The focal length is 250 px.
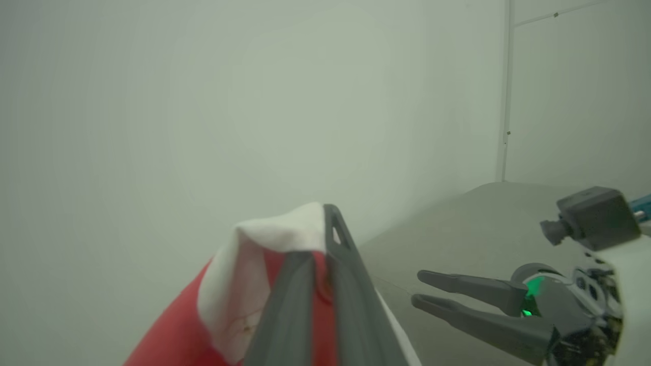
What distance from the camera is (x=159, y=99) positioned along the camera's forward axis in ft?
1.494

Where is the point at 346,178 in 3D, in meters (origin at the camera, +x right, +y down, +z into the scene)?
(0.059, -0.049, 0.782)

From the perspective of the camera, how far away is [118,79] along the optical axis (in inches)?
16.23

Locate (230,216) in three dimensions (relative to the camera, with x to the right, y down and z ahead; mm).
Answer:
(-227, 52, 578)

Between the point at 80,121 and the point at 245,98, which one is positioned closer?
the point at 80,121

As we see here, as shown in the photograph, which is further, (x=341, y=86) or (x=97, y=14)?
(x=341, y=86)

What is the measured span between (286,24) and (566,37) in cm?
91.7

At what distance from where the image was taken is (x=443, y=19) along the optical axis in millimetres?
914

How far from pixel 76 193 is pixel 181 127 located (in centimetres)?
21.0

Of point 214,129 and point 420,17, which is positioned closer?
point 214,129

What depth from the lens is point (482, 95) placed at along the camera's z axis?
3.669ft

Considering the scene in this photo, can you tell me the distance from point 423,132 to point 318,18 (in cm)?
57.2

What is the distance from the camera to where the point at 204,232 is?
546 millimetres

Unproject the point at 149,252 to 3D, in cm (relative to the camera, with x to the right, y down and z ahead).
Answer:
(-35.8, 11.8, 48.6)

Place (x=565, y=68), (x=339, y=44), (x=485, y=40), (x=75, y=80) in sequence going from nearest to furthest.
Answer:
(x=75, y=80), (x=339, y=44), (x=565, y=68), (x=485, y=40)

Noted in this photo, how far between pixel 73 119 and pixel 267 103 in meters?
0.357

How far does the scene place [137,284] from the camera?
1.572 feet

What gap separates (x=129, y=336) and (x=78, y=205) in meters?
0.285

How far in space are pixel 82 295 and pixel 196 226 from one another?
22.8 centimetres

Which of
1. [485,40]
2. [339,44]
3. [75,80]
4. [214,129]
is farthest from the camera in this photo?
[485,40]

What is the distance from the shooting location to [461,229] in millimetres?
724

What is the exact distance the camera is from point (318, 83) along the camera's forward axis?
666 mm

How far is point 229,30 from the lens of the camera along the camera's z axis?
51.0 cm
